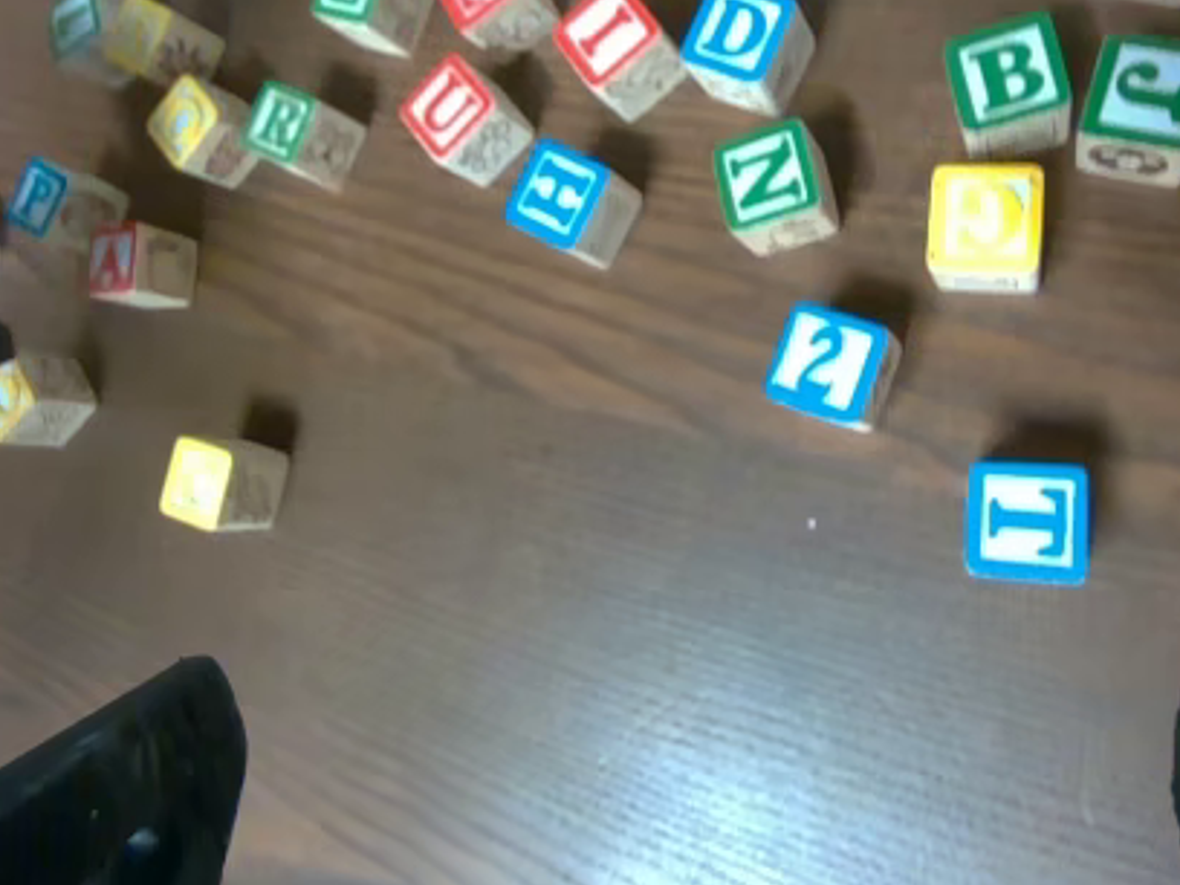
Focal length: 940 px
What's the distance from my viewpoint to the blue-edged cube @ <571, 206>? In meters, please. 0.309 m
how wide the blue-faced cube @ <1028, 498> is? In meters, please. 0.030 m
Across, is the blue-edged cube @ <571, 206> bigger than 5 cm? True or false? false
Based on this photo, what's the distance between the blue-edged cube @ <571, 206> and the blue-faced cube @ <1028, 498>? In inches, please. 6.6 in
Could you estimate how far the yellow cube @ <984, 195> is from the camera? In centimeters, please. 26.2 cm
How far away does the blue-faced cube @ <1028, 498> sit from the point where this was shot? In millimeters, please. 248 mm
